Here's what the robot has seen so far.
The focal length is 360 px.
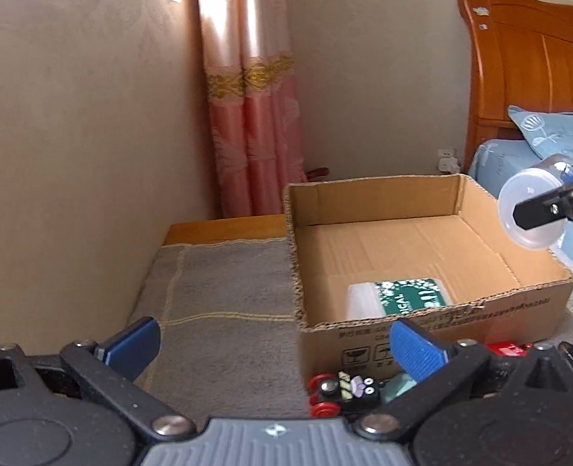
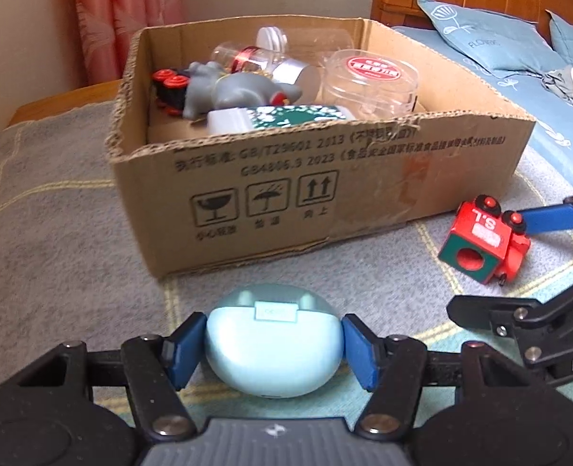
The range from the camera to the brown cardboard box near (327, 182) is 16.5 cm.
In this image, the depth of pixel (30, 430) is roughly 4.5 cm.
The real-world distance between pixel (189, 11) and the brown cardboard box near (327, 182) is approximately 122.1 cm.
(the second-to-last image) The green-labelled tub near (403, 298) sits 27.4 cm from the camera.
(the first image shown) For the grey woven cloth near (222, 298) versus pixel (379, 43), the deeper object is pixel (379, 43).
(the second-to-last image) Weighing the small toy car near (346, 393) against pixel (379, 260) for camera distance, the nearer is the small toy car near (346, 393).
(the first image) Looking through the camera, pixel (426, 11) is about 111.4 cm away.
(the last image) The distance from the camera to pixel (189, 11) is 105.0 cm.
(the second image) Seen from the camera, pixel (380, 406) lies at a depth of 6.5 cm.
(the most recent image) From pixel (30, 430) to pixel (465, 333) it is 18.9 cm.
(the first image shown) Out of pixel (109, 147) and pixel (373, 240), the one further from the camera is pixel (373, 240).
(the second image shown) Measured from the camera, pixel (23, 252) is 17.7 cm away.
